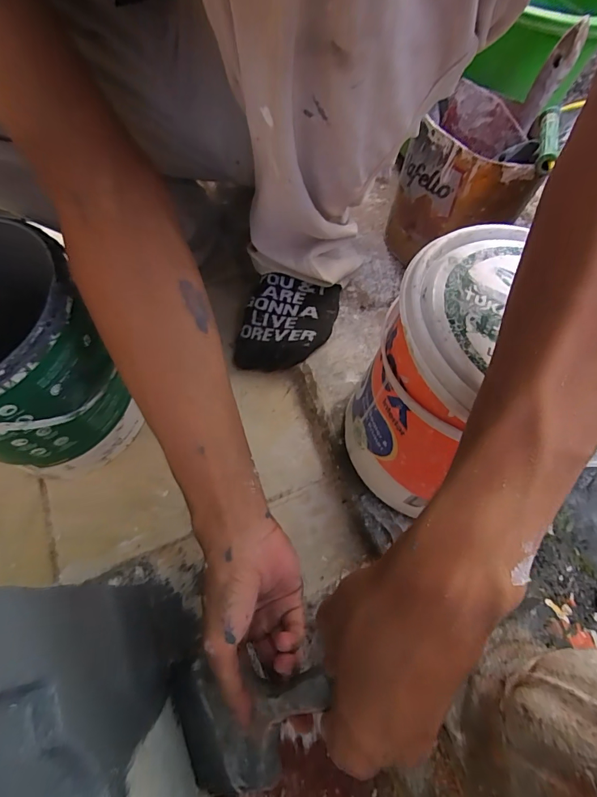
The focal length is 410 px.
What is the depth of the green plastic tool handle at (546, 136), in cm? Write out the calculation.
Edges: (550, 108), (546, 173)
True span ~ 5.6 cm
Span in the image = sqrt((550 - 546)**2 + (173 - 108)**2) = 65 px
Depth = focal length * true span / span in the image = 410 * 5.6 / 65 = 35.3 cm
